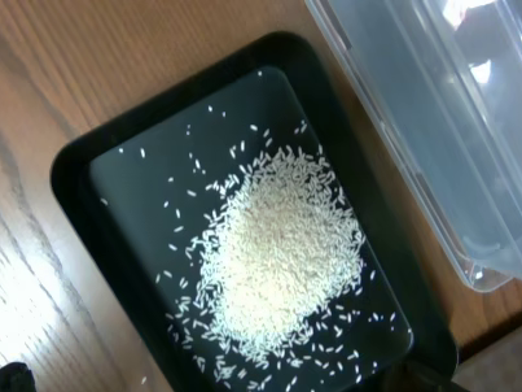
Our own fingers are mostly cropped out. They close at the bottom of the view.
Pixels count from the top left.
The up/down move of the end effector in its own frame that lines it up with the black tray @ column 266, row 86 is 1.4 in up.
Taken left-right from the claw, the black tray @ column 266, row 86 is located 1.6 in to the right.
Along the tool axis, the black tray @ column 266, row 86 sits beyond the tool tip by 9.6 in.
